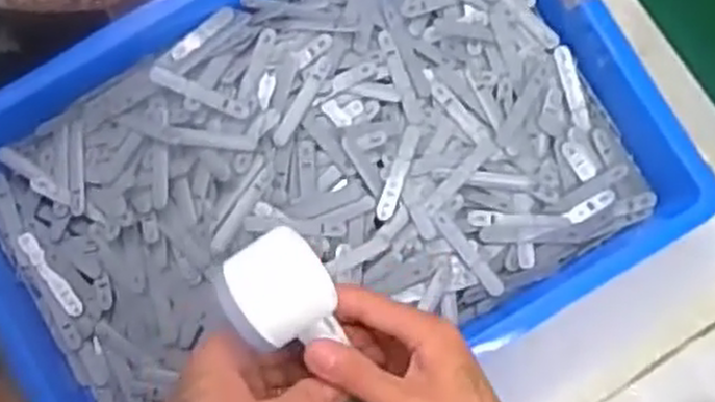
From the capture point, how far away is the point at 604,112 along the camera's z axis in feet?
2.61

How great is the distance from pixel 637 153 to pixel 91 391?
1.810 ft

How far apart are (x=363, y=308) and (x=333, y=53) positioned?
360mm

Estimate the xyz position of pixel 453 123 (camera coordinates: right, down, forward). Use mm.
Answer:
(87, -71, 789)

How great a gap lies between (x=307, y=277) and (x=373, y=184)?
12.56 inches

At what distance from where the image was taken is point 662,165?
76.7 cm

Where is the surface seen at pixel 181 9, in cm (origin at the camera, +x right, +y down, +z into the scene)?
(-16.5, -17.7, 76.6)

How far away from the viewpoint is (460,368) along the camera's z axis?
1.545 feet

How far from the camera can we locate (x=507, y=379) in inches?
30.78

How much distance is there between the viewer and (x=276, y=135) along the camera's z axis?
0.76 metres

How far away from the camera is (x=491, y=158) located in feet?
2.58

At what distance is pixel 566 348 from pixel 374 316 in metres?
0.37

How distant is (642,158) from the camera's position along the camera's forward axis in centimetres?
78.9

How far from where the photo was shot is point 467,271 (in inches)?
29.91

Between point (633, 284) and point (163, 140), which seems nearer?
point (163, 140)

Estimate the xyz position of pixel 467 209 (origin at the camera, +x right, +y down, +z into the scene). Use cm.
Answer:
(10.0, 0.9, 78.1)

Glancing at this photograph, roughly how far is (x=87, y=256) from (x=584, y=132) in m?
0.47

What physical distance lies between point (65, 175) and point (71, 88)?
0.271ft

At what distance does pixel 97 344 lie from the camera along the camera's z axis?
74.8 centimetres
